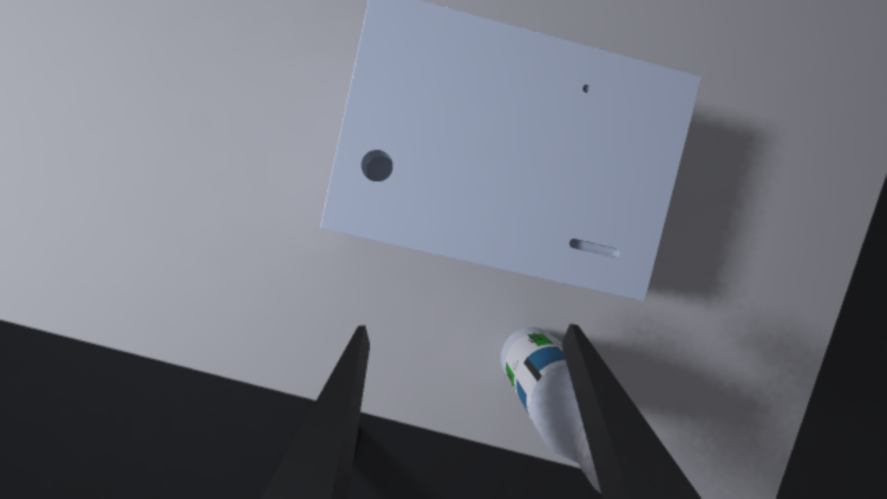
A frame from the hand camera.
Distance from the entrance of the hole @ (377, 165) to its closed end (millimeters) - 18 millimeters
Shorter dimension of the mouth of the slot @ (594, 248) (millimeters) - 5 millimeters
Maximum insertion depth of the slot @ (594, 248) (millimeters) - 6 millimeters
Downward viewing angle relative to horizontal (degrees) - 85 deg
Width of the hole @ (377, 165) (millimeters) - 17 millimeters
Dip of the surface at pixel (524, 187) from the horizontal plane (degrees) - 0 deg
